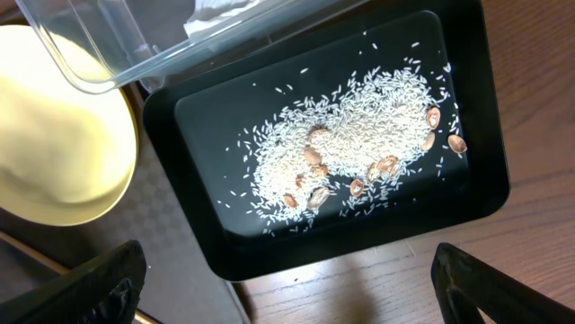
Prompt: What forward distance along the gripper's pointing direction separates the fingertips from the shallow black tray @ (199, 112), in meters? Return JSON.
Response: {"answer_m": 0.196}

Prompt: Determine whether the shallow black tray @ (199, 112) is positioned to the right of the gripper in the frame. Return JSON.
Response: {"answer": false}

